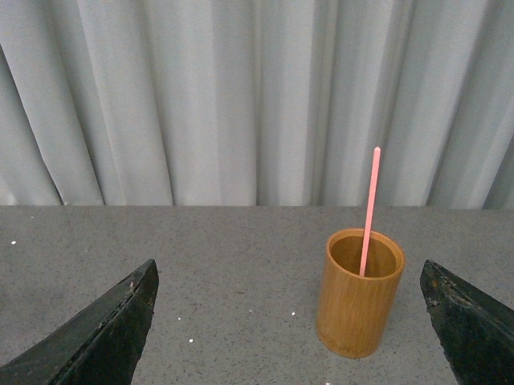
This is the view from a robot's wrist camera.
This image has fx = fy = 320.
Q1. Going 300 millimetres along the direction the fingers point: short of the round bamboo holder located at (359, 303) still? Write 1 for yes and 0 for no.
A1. 0

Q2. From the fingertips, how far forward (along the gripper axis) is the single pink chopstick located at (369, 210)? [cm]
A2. Roughly 23.0 centimetres ahead of the tips.

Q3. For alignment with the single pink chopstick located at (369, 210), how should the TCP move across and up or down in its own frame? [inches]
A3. In the gripper's own frame, pointing the fingers straight at the single pink chopstick located at (369, 210) calls for a shift of 4.6 inches right and 4.9 inches down.

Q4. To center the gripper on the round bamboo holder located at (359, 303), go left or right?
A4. Hmm, right.

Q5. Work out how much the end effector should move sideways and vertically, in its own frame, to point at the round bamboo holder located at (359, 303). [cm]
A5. To line the gripper up with the round bamboo holder located at (359, 303) in its own frame, it should move 9.6 centimetres right and 18.8 centimetres down.

